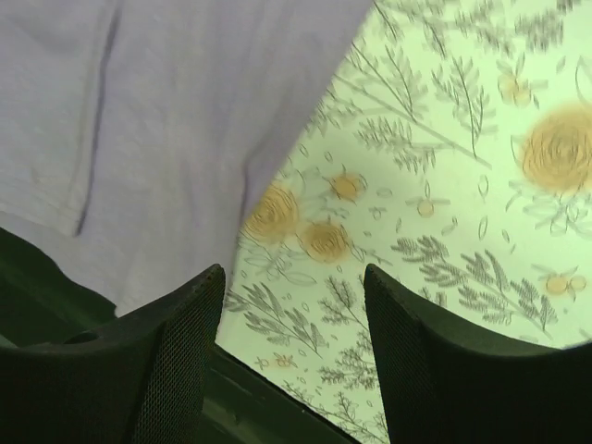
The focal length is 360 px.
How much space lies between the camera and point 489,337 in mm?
77

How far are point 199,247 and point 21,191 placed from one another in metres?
0.144

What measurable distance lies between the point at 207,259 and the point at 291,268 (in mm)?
60

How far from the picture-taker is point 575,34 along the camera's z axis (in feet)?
0.583

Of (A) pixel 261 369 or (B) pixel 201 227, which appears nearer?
(B) pixel 201 227

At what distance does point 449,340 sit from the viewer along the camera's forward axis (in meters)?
0.073

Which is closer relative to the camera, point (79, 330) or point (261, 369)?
point (261, 369)

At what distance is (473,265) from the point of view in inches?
8.59

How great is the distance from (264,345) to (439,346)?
209 mm

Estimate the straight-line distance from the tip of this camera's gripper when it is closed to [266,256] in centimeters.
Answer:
9.6

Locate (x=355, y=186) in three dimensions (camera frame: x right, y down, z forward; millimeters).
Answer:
(36, -24, 219)

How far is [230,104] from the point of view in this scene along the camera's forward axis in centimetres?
22.0

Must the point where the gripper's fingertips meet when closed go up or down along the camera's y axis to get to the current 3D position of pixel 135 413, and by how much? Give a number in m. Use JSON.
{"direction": "down", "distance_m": 0.017}

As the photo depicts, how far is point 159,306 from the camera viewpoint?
9.8 centimetres

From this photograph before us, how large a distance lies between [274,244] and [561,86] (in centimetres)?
18.1

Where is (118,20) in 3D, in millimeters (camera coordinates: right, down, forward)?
(-108, -125, 219)

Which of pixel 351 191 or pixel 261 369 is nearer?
pixel 351 191

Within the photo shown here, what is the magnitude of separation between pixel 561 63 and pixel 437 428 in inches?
7.71

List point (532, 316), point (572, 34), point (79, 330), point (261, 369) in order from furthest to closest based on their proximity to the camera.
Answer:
point (79, 330) > point (261, 369) > point (532, 316) > point (572, 34)

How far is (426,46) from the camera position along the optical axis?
0.627 feet

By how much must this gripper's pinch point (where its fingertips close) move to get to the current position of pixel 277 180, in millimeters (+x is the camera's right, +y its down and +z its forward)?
(-11, -47, 78)

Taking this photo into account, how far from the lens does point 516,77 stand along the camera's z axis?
0.187 m

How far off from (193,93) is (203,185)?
57 mm

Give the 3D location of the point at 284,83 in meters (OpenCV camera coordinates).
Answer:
(-0.007, -0.083, 0.211)

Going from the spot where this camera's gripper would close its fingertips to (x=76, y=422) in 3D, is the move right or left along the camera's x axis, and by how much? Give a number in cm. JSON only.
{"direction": "left", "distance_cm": 3.3}

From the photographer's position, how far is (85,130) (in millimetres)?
244

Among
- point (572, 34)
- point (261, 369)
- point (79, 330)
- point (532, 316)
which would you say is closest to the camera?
point (572, 34)
